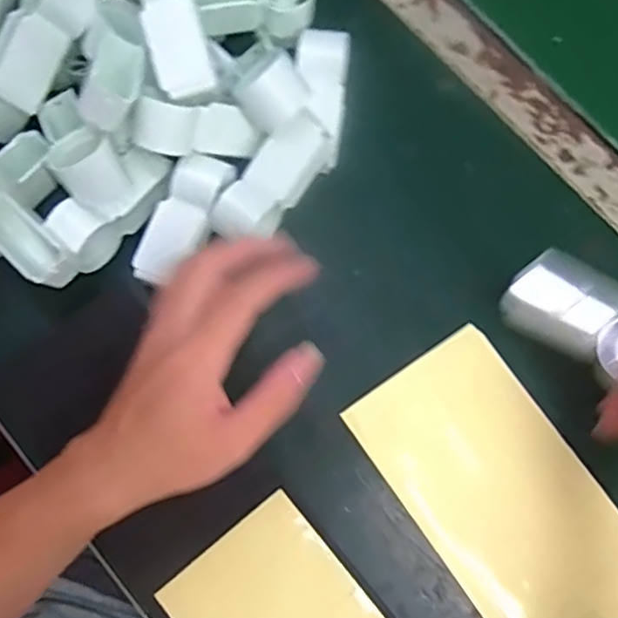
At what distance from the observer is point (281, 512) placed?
1.313 ft

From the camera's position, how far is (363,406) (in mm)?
417

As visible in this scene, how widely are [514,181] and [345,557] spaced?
28.5 centimetres

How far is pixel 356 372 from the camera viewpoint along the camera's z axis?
420 mm

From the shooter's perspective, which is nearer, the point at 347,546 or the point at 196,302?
the point at 196,302

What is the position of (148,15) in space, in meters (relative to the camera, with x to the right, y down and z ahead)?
(-0.096, -0.175, 0.398)

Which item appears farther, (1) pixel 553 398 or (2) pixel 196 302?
(1) pixel 553 398

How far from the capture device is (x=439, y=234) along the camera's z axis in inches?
17.99

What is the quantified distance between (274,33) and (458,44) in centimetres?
13.9

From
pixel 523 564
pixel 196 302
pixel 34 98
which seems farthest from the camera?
pixel 34 98

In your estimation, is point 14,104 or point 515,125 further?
point 515,125

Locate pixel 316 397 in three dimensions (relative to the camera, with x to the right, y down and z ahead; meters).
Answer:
(0.005, 0.058, 0.414)

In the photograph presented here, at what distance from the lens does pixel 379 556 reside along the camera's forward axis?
39.3 cm

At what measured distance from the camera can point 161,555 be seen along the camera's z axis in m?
0.389

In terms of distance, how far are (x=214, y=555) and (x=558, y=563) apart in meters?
0.215

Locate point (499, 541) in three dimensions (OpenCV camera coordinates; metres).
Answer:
(0.120, 0.148, 0.398)

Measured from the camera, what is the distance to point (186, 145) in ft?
1.378

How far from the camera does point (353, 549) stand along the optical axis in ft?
1.296

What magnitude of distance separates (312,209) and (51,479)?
0.239m

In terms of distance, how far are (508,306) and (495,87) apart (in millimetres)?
198

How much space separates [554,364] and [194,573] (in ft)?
0.873

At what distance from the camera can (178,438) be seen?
0.329 metres

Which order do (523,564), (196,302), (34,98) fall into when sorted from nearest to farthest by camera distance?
(196,302)
(523,564)
(34,98)
